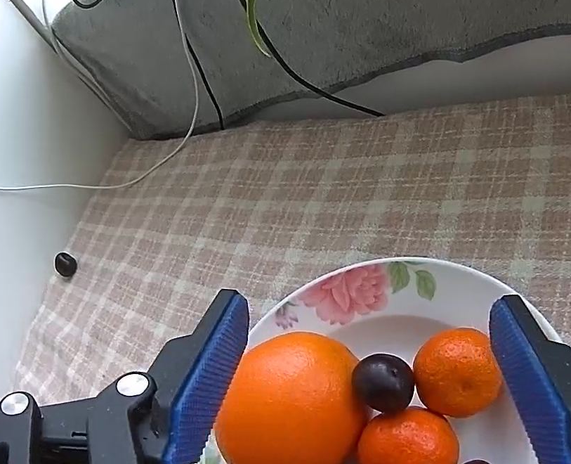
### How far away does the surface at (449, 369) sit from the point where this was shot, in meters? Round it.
0.15 meters or so.

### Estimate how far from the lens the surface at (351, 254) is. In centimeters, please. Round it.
It's 26 centimeters away.

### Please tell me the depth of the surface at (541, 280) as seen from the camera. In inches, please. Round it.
That's 7 inches.

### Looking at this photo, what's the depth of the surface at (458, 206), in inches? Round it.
Roughly 9 inches from the viewpoint.

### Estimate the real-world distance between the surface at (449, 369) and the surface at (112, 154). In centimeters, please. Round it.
I'd say 53 centimeters.

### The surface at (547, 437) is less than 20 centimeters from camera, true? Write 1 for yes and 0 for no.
1

